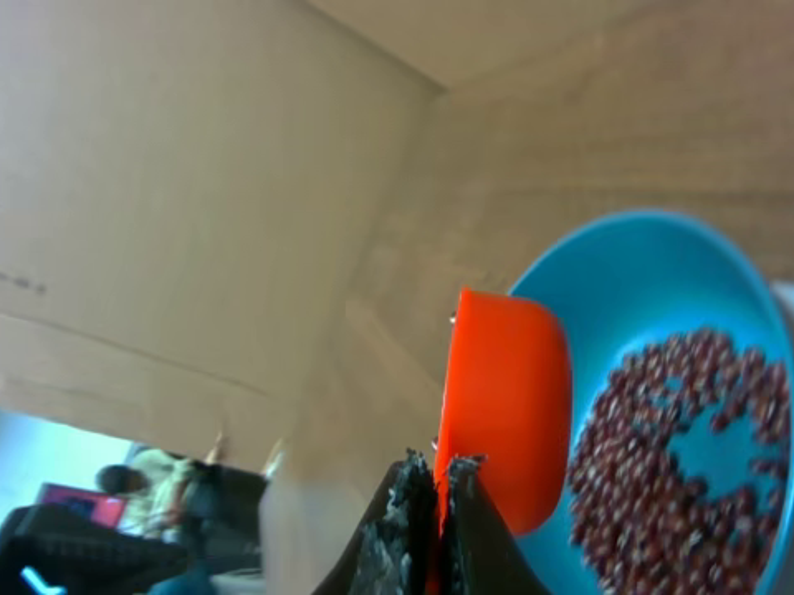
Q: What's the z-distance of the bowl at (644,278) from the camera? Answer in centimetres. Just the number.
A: 23.0
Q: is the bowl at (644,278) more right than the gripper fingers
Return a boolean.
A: True
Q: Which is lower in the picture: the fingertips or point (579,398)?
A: The fingertips
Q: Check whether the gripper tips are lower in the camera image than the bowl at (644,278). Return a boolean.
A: True
